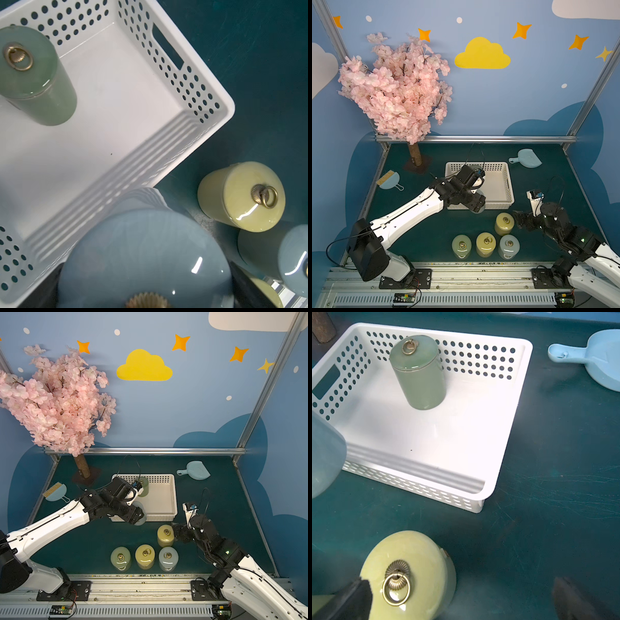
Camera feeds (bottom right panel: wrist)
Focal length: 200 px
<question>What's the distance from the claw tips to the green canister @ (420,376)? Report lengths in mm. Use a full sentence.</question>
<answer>The green canister @ (420,376) is located 309 mm from the end effector's fingertips.</answer>
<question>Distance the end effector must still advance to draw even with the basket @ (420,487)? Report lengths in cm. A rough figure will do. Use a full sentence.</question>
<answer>In the gripper's forward direction, the gap from the tips to the basket @ (420,487) measures 17 cm.</answer>
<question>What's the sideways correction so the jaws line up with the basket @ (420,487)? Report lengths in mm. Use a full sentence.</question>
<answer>Compared with the fingertips, the basket @ (420,487) sits off to the side by 52 mm to the left.</answer>
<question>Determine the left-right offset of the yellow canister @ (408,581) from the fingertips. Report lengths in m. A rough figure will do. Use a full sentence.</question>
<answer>Lining my fingers up with the yellow canister @ (408,581) takes a sideways move of 0.04 m to the left.</answer>
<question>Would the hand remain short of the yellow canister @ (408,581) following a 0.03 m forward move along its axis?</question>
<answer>Yes.</answer>
